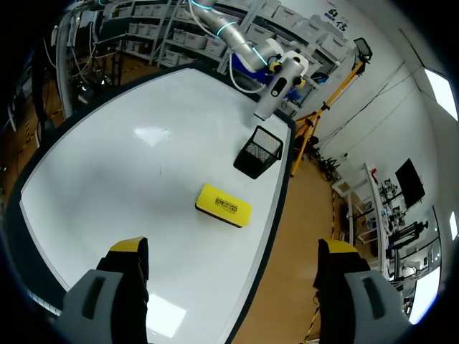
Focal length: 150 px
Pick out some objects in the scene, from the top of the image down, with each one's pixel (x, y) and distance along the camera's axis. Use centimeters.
white storage bin: [173, 57]; 168.9 cm
white storage bin: [183, 59]; 167.6 cm
black mesh pen holder: [263, 148]; 30.7 cm
yellow whiteboard eraser: [212, 201]; 27.9 cm

